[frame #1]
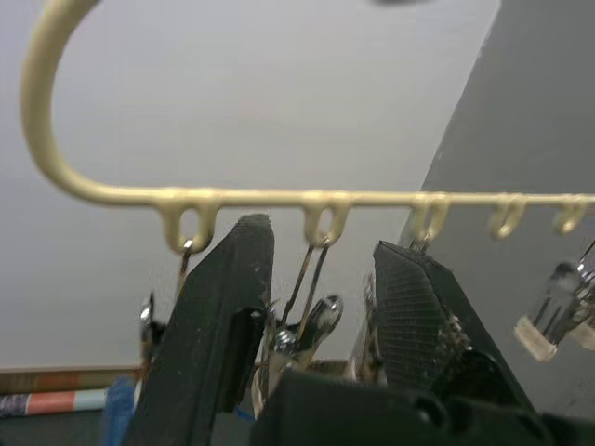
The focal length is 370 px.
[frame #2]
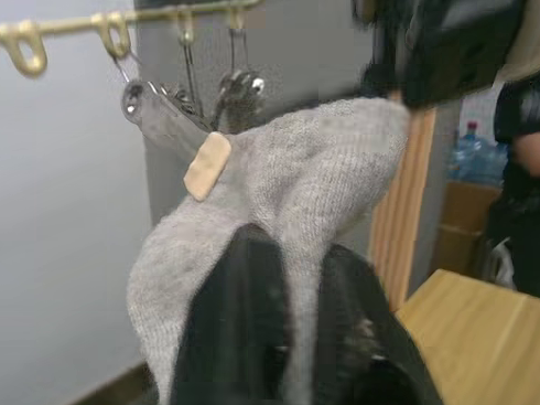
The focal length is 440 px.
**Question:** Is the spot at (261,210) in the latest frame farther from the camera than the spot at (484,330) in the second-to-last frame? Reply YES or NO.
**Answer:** YES.

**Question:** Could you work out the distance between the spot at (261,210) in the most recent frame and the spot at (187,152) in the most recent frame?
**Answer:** 2.2 inches.

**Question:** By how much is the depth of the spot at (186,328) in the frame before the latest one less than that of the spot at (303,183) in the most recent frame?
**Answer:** 1.4 inches.

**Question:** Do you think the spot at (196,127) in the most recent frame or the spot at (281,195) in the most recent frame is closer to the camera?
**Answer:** The spot at (281,195) in the most recent frame.

